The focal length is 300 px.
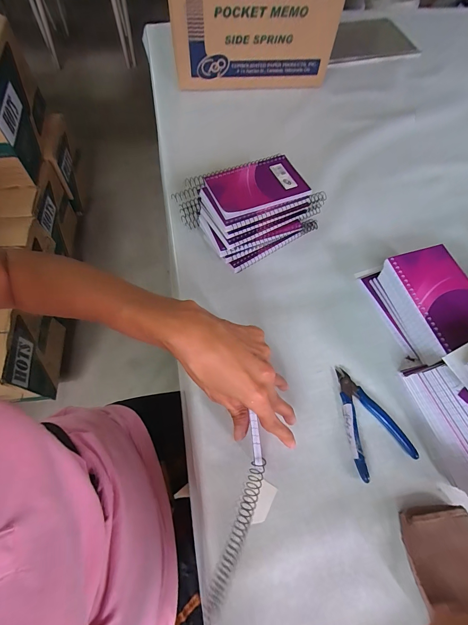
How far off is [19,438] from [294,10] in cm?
75.1

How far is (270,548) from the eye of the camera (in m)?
0.291

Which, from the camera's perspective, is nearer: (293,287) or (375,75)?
(293,287)

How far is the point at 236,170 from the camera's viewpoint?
0.430 metres

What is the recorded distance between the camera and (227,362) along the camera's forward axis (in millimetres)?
251

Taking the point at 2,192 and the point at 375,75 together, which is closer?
the point at 375,75

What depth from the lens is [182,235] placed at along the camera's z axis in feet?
1.512

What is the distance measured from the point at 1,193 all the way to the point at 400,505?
53.51 inches

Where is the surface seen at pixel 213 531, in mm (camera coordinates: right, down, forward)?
(-20, 213, 295)

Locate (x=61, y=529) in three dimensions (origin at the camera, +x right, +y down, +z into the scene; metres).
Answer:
(-0.128, 0.161, 0.224)

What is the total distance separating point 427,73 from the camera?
739 mm

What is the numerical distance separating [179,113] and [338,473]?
738 mm

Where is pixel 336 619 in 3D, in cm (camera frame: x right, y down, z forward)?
(9.2, 27.6, 27.2)

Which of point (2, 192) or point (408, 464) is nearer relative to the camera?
point (408, 464)

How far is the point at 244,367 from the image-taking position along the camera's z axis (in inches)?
9.99

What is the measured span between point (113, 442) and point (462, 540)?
40.0 centimetres

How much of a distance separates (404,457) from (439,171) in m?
0.513

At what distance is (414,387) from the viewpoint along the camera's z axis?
0.340m

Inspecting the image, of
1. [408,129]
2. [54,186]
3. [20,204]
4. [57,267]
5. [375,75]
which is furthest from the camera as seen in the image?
[54,186]

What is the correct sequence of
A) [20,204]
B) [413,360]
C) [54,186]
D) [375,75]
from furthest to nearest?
[54,186] → [20,204] → [375,75] → [413,360]

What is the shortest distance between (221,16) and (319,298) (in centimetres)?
53.3

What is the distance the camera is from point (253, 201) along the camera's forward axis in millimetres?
400

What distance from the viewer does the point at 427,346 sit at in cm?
37.7
